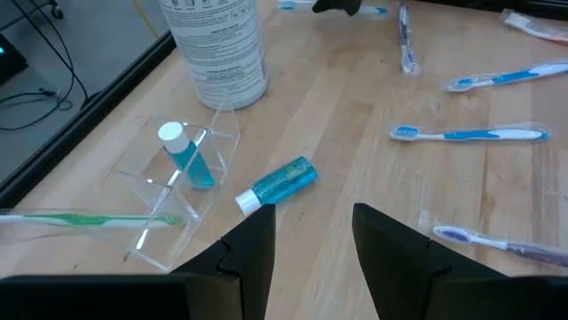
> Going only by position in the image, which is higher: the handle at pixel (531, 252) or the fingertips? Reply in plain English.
The fingertips are higher in the image.
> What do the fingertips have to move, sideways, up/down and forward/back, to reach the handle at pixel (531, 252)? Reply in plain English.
It needs 21.6 cm to the right, 11.2 cm down and 12.4 cm forward.
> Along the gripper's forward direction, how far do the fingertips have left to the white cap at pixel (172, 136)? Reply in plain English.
Around 14.9 cm forward.
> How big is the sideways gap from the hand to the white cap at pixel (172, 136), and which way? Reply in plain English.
I'd say 11.1 cm to the left.
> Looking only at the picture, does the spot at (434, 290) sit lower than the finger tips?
Yes.
